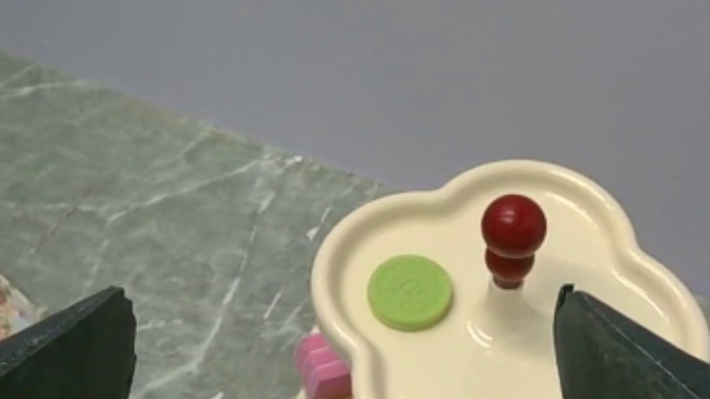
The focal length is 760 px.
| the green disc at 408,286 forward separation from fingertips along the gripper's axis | 6 in |
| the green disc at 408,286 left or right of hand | Right |
